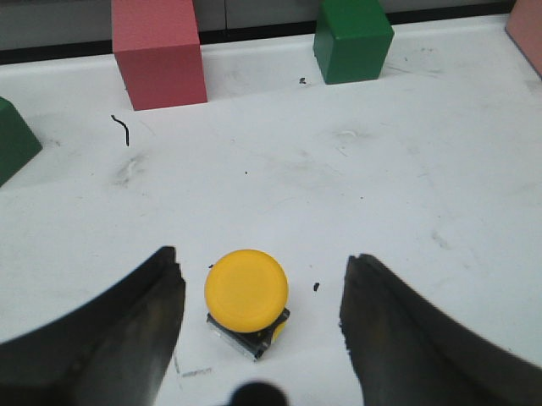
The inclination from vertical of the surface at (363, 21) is 89°.
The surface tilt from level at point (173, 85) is 89°.
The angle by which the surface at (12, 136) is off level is 89°.
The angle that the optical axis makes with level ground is 61°.
